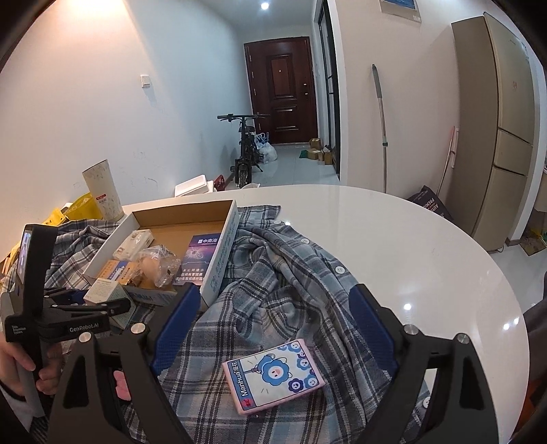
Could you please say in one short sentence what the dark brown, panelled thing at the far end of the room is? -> It is a door.
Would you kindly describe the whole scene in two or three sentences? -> A large white table fills much of a room with pale walls, and a dark plaid cloth is spread over part of it. An open box with several items inside and a flat pink-edged item with a cartoon picture rest on the cloth. A hand with a black device is at the left, and a dark brown door is visible in the background.
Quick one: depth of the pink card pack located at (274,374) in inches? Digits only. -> 5.4
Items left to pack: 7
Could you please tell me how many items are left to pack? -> 7 items
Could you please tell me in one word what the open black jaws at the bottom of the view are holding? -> Nothing
